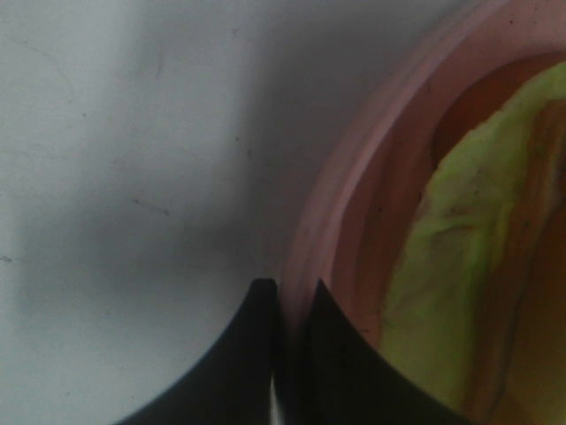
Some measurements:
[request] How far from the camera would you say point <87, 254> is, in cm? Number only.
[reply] 13.1
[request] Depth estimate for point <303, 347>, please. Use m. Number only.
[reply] 0.093
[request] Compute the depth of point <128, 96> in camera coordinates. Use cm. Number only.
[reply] 12.3
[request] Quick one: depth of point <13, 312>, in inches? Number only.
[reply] 5.1
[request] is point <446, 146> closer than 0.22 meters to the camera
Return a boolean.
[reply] True
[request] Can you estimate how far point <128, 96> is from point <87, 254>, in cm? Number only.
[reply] 4.8
